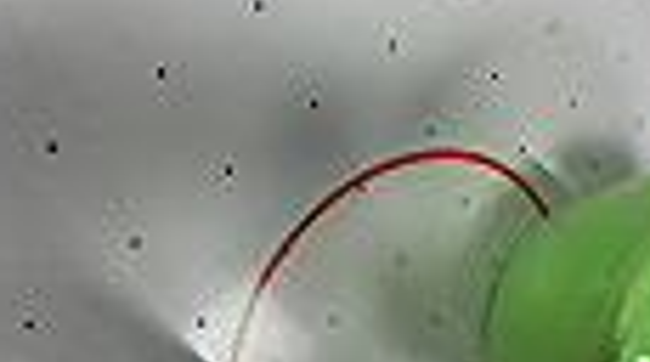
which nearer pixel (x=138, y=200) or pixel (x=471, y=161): pixel (x=138, y=200)
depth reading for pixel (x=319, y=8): 4.8 in
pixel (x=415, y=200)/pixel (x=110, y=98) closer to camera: pixel (x=110, y=98)
